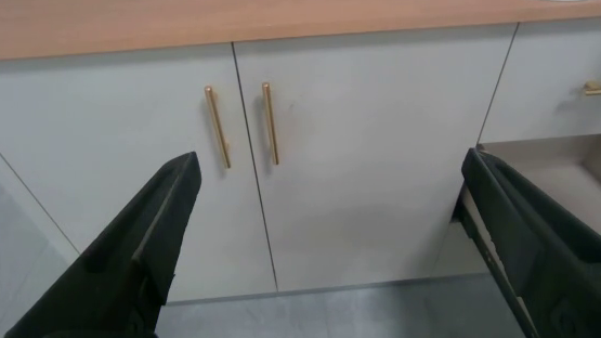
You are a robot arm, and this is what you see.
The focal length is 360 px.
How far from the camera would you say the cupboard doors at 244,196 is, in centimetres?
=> ~65.8 cm
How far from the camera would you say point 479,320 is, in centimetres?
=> ~91.5 cm
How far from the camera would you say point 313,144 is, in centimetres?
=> ~59.3 cm
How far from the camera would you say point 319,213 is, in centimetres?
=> ~71.0 cm
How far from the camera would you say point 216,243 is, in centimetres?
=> ~73.9 cm
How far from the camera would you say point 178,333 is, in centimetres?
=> ~92.0 cm
